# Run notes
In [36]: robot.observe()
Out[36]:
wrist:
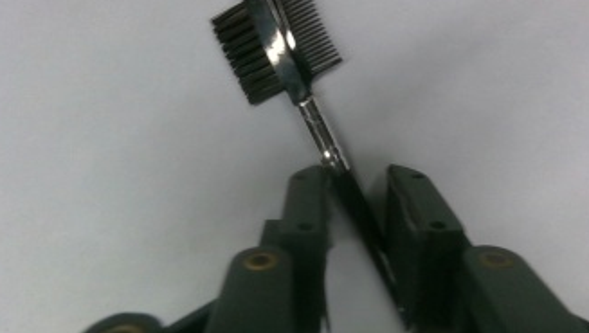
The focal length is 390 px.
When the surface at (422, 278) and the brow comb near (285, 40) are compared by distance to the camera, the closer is the surface at (422, 278).
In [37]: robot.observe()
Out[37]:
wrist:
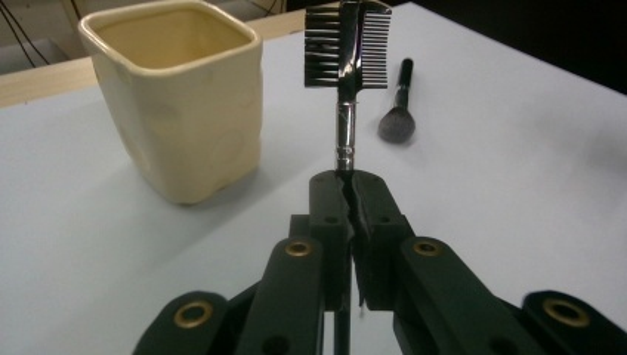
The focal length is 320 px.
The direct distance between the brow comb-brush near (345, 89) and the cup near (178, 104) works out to 105 mm.
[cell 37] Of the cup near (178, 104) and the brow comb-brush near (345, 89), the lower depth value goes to the brow comb-brush.
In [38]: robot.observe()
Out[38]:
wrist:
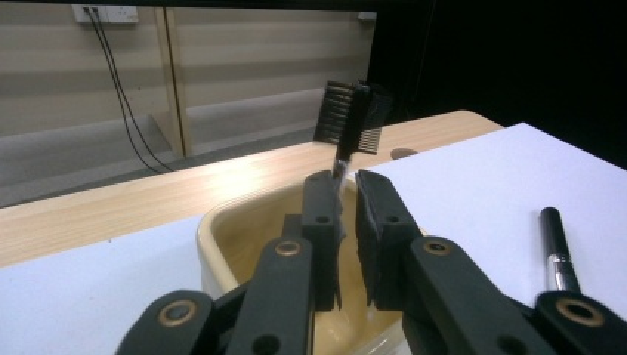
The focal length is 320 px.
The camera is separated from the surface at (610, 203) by 366 mm.
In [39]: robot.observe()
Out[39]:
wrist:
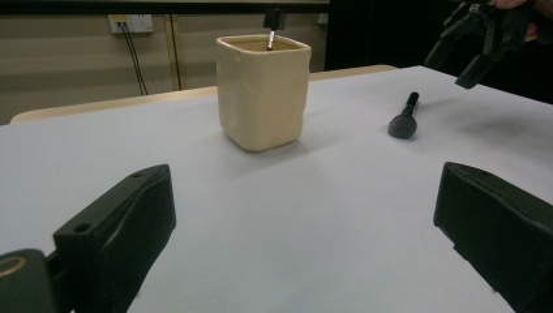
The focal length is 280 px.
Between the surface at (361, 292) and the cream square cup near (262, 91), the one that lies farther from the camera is the cream square cup near (262, 91).
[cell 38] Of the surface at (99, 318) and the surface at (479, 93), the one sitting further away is the surface at (479, 93).
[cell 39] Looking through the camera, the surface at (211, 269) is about 190 mm away.
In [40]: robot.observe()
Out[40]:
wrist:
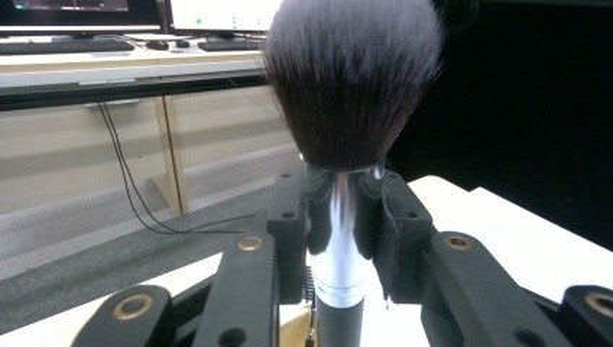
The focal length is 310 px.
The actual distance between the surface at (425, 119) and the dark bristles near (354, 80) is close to 1373 mm.
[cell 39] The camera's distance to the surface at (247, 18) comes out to 1536 mm.
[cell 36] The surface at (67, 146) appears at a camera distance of 103 mm.
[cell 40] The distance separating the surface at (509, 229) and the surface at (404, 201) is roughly 513 mm.
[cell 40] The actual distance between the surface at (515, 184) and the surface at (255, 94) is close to 1121 mm.
